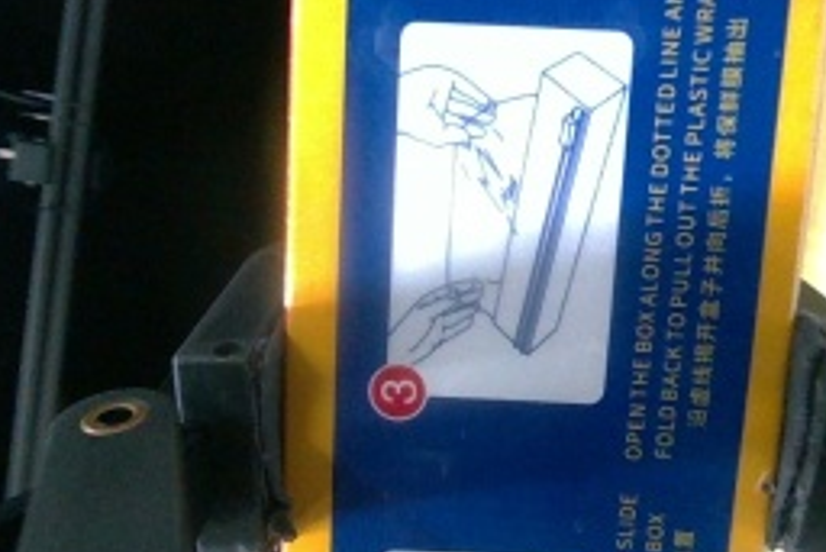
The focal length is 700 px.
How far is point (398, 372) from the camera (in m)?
0.081
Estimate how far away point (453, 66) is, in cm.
7.5
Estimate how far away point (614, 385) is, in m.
0.081
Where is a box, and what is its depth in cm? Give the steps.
Location: (563, 24)
Edges: (288, 251), (794, 261)
Apparent size = sqrt((794 - 288)^2 + (261 - 251)^2) = 506 px
Real size ≈ 5.6 cm
Depth = focal length * real size / apparent size = 700 * 5.6 / 506 = 7.7 cm
